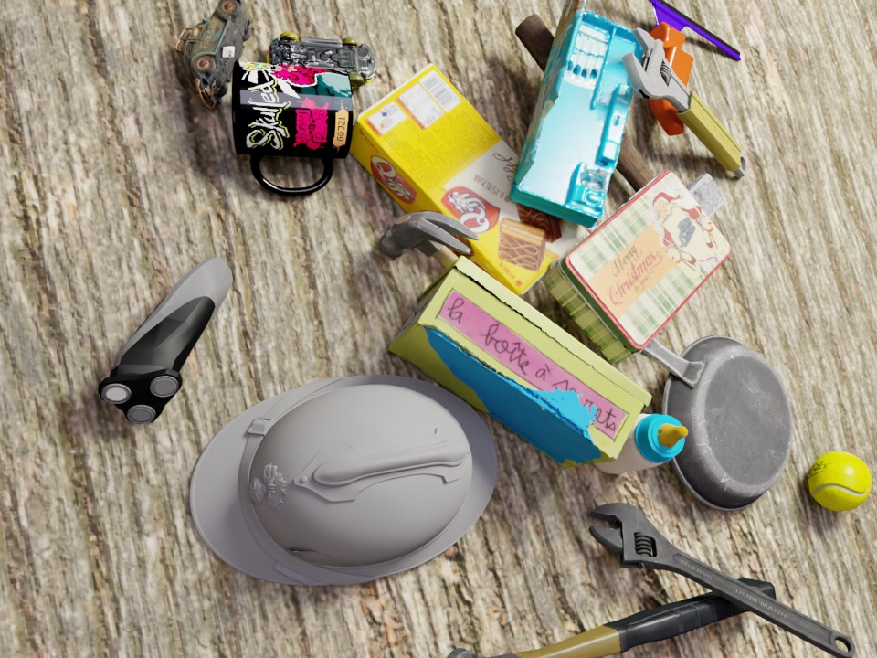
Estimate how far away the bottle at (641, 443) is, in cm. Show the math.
Opposite edges: (672, 416), (617, 474)
True size across the view: about 7.6 cm
Size in pixels = sqrt((672 - 617)^2 + (474 - 416)^2) = 80 px
Focal length: about 840 px
Depth = focal length * true size / size in pixels = 840 * 7.6 / 80 = 79.8 cm
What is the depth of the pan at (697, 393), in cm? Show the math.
Opposite edges: (561, 258), (735, 510)
True size across the view: about 31.5 cm
Size in pixels = sqrt((735 - 561)^2 + (510 - 258)^2) = 306 px
Depth = focal length * true size / size in pixels = 840 * 31.5 / 306 = 86.5 cm
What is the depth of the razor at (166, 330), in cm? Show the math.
Opposite edges: (226, 261), (119, 410)
True size across the view: about 15.3 cm
Size in pixels = sqrt((226 - 119)^2 + (410 - 261)^2) = 183 px
Depth = focal length * true size / size in pixels = 840 * 15.3 / 183 = 70.2 cm
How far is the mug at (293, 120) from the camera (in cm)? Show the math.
Opposite edges: (292, 66), (292, 196)
True size across the view: about 12.1 cm
Size in pixels = 196 - 66 = 130 px
Depth = focal length * true size / size in pixels = 840 * 12.1 / 130 = 78.2 cm
